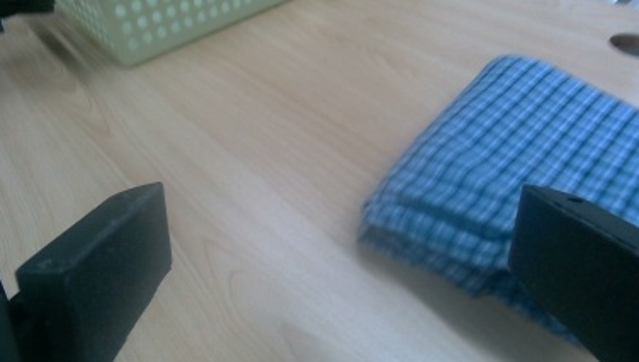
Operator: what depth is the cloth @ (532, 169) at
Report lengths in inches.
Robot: 8.1 in.
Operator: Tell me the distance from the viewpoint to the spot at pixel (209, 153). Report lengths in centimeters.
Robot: 26.9 cm.
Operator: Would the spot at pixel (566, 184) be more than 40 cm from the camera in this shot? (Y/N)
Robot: N.
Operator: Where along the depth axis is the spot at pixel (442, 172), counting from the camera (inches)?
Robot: 7.8 in.
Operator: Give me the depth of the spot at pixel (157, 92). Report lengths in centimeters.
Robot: 32.1 cm.
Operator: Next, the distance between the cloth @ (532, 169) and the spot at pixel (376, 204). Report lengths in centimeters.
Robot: 8.8 cm.
